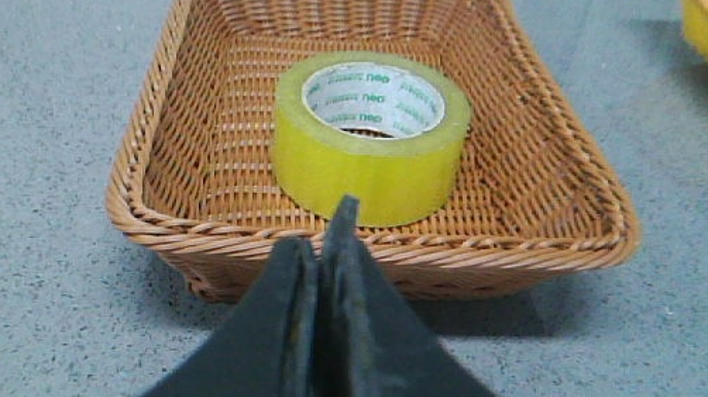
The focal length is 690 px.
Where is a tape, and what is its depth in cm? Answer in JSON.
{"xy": [371, 124], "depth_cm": 44.2}
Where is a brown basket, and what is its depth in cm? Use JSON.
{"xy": [538, 209], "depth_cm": 37.4}
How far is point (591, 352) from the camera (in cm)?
33.6
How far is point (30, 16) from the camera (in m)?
0.581
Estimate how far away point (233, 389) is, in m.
0.071
